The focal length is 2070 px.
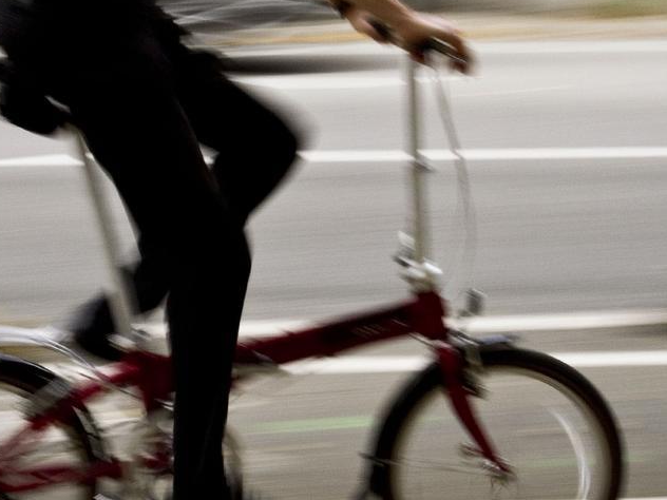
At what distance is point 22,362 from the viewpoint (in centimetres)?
417

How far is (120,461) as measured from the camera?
13.8 ft

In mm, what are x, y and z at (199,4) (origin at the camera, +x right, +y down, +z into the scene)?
(-721, -1325, 11157)

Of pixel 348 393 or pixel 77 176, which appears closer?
pixel 348 393

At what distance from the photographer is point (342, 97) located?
10.0 meters

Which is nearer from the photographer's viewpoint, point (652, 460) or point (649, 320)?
point (652, 460)

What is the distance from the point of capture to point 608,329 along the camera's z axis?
6.38m

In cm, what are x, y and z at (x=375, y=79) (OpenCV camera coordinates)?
(21, -86, 1049)

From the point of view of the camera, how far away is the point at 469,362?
4.22 meters

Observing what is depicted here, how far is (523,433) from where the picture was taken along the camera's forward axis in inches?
171

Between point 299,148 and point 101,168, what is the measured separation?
0.44m

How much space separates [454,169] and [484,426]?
414cm

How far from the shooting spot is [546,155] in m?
8.76

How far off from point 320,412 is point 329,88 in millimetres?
4891

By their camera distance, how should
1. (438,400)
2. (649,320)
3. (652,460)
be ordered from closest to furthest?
(438,400), (652,460), (649,320)

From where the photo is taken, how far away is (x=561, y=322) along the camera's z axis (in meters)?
6.45

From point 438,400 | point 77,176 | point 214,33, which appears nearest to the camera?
point 438,400

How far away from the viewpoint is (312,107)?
980cm

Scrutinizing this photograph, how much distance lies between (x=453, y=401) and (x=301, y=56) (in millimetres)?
7108

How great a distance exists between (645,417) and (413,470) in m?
1.42

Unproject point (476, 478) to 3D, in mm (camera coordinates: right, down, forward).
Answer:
(297, 476, 4334)

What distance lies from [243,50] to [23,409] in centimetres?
730

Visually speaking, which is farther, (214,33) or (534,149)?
(214,33)
